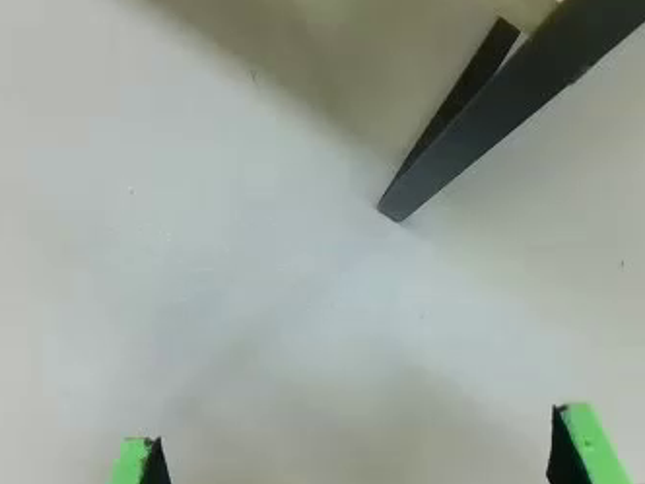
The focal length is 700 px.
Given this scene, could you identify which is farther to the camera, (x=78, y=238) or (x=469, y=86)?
(x=469, y=86)

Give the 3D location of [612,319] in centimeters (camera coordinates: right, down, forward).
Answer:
(11.9, 3.2, 26.9)

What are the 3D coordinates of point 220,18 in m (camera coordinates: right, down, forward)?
(-0.042, -0.090, 0.271)

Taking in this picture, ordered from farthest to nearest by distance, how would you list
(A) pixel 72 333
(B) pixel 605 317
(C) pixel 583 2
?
(B) pixel 605 317 > (A) pixel 72 333 > (C) pixel 583 2

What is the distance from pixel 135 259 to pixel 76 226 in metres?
0.026

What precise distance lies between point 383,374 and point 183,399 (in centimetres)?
7.4

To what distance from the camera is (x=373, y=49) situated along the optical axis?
276mm

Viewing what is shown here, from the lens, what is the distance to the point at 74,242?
25.2 centimetres

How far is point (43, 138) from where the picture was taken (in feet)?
0.841

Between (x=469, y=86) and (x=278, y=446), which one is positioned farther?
(x=469, y=86)

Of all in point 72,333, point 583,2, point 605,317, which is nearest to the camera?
point 583,2

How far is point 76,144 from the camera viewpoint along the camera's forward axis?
0.844 ft

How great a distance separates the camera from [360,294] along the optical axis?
260mm

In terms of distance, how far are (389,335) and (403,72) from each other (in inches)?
4.12

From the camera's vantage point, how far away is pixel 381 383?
0.256 meters

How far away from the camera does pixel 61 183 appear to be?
0.835 feet

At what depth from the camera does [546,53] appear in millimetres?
124

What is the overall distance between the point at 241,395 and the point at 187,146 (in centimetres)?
9.6

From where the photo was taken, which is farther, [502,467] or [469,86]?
[469,86]

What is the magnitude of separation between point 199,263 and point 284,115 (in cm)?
6.6

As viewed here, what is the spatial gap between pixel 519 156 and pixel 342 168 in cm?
7.3

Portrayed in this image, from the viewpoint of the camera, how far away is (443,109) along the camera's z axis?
0.902 ft

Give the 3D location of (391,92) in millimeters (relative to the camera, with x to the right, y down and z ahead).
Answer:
(27, -60, 274)
